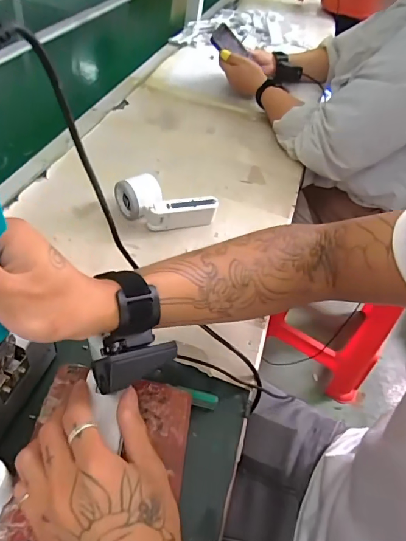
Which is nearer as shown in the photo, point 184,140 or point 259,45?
point 184,140

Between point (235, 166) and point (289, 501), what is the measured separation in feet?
1.66

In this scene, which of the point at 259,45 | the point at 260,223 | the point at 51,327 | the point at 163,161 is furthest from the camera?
the point at 259,45

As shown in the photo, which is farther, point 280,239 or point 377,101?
point 377,101

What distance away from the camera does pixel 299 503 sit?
49.8 centimetres

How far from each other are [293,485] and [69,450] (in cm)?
33.2

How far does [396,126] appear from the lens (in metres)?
0.66

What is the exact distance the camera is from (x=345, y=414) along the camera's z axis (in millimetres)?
1222

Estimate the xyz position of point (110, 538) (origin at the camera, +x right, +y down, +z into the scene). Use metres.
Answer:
(-0.059, 0.162, 0.250)

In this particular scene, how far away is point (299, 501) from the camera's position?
0.50m

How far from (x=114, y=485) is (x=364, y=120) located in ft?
2.11

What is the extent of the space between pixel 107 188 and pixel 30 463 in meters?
0.43

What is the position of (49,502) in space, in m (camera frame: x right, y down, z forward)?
(-0.103, 0.151, 0.262)

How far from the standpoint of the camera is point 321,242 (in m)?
0.38

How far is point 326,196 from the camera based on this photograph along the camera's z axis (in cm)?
86.7

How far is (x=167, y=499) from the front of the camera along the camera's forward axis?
11.23 inches

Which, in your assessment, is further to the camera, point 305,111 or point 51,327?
point 305,111

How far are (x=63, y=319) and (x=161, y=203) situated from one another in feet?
1.04

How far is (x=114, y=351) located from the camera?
1.019 feet

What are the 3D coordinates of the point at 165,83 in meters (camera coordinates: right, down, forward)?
(-0.092, -0.457, 0.890)

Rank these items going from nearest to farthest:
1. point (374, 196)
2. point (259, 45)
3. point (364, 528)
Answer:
point (364, 528)
point (374, 196)
point (259, 45)

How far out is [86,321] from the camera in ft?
0.90

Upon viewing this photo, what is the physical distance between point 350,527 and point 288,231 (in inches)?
10.60
